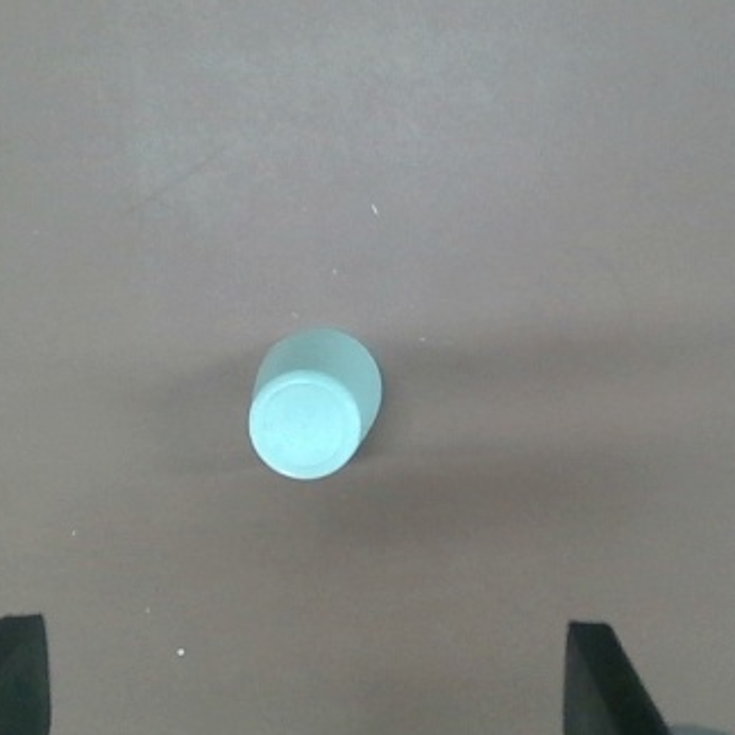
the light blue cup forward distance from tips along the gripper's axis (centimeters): 27
